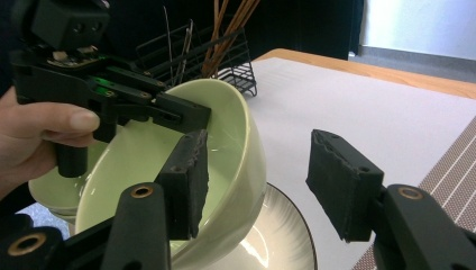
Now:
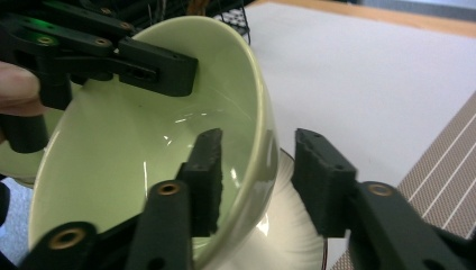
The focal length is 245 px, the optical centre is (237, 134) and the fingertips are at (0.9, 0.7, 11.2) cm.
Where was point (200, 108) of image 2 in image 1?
[211, 145]
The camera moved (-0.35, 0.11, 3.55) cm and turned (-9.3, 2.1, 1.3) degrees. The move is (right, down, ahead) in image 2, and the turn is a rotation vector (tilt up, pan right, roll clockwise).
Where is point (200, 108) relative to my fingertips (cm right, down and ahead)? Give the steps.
In image 1: (211, 145)
Lens distortion: small
Corrected for the turn = (211, 145) rotated by (9.3, -2.1, -1.3) degrees = (201, 106)
Shift in y = 106 − 108 = -2 px, too small to triangulate
Estimated depth ≈ 15.2 cm
Right of the camera = (x − centre x) × depth ÷ focal length = (200 − 237) × 15.2 ÷ 245 = -2.3 cm
Down from the camera = (y − centre y) × depth ÷ focal length = (108 − 134) × 15.2 ÷ 245 = -1.6 cm
Offset = (right, down, depth) − fingertips = (-2.3, -1.6, 15.2) − (0.9, 0.7, 11.2) = (-3.2, -2.3, 4.0) cm
If I closed now, would that point be between the fingertips? no
